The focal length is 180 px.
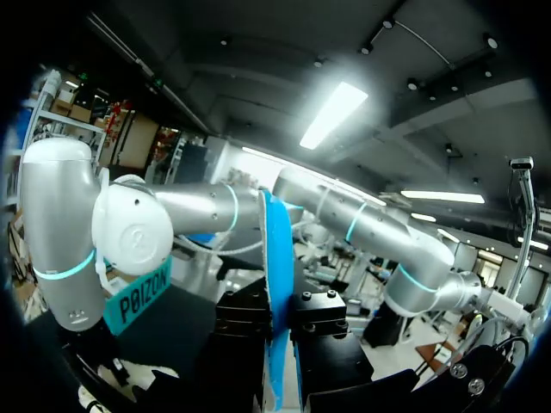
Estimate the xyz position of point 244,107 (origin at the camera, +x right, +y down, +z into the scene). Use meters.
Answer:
(-0.818, -2.350, 3.573)

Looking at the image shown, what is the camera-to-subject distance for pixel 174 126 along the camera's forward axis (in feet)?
12.34

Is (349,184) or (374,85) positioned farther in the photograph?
(349,184)

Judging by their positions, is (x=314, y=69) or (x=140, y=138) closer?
(x=314, y=69)

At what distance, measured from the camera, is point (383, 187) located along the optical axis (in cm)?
482.2

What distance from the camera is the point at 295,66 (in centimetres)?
189.5

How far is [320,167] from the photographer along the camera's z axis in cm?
476.8

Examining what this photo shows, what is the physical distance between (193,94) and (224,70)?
3.377ft

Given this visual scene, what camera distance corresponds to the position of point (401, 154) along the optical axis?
285.6cm

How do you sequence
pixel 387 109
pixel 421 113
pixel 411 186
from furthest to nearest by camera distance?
pixel 411 186 → pixel 387 109 → pixel 421 113

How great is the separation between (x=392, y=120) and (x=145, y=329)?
2997 mm

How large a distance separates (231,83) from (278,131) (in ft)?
6.02

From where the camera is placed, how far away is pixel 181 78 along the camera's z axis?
225.9cm

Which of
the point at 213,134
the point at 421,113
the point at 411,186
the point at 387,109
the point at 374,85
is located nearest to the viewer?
the point at 421,113

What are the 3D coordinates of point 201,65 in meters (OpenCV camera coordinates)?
(-1.322, -2.425, 2.086)

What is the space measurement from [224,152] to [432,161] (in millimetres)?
4914

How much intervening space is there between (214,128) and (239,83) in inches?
69.91

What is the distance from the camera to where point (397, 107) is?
69.93 inches

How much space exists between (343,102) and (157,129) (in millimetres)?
4367

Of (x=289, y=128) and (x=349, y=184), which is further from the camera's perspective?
(x=349, y=184)

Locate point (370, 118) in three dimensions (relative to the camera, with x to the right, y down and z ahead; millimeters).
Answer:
(1379, -1423, 2276)

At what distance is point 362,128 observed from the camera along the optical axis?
271.2cm

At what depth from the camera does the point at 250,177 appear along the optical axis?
15.575 feet
